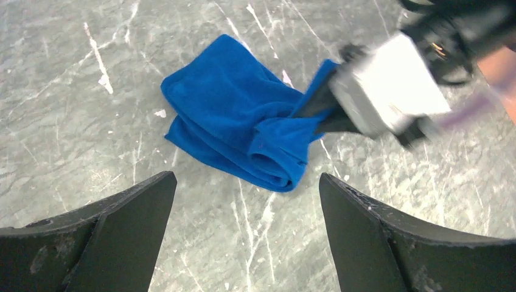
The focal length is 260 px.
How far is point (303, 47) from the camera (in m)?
0.395
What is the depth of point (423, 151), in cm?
39.5
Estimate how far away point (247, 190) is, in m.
0.330
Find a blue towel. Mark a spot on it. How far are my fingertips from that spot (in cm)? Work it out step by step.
Where the fingertips would meet: at (246, 178), depth ≈ 14.9 cm
Blue towel: at (235, 129), depth ≈ 31.5 cm
Ahead = object depth - fingertip depth = 31.5 - 14.9 = 16.6 cm
Right of the fingertips ≈ -2.0 cm
Down from the fingertips ≈ -3.9 cm
Total distance = √(ahead² + right² + down²) = √(16.6² + (-2.0)² + (-3.9)²) = 17.2 cm
